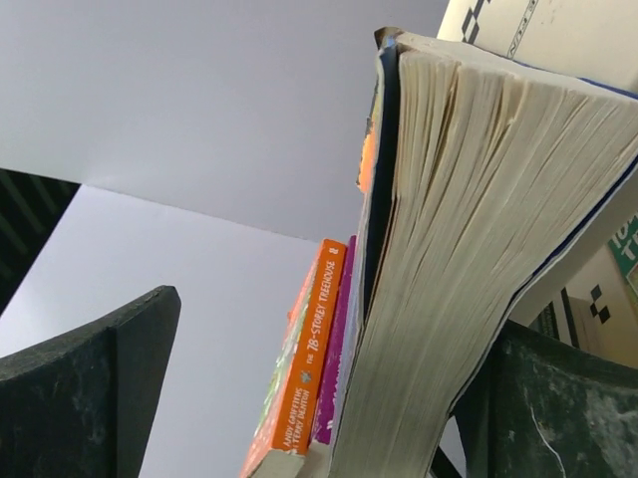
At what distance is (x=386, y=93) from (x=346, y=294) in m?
0.286

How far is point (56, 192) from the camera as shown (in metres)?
2.637

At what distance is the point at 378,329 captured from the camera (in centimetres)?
9.5

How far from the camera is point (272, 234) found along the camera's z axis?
2.487 ft

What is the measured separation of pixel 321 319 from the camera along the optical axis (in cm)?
33.8

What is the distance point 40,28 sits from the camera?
1.727 ft

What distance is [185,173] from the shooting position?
687 mm

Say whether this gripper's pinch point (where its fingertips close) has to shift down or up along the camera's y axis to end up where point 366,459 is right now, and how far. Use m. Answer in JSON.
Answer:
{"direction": "down", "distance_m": 0.039}

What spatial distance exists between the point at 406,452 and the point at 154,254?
2.210ft

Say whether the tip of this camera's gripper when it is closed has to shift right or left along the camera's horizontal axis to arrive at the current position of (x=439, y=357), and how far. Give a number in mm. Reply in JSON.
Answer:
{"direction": "right", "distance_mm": 33}

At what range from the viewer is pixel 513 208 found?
3.23 inches

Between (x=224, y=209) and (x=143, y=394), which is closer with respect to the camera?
(x=143, y=394)

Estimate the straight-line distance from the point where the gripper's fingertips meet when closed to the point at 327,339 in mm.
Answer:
187

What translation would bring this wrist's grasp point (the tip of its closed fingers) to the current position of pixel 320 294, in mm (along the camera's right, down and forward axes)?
(7, 26, 208)

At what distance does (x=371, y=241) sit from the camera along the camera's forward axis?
8.8cm

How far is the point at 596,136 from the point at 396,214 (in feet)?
0.125

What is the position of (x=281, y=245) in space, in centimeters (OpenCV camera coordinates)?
(-6.4, 1.1, 74.9)

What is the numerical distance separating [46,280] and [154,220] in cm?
18.7

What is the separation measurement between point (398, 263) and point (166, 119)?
23.27 inches

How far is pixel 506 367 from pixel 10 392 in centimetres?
9.2

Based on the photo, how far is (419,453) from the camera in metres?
0.111

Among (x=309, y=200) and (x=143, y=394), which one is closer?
(x=143, y=394)

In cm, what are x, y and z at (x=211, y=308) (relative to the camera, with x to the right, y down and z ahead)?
(-16.8, 10.9, 67.9)

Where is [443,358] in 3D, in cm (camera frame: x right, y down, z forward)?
(2.8, 2.7, 9.7)

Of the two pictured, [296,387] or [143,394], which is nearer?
[143,394]

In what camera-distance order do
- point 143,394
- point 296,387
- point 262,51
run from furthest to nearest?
point 262,51
point 296,387
point 143,394

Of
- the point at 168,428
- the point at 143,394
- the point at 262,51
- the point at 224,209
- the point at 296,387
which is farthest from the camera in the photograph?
the point at 224,209
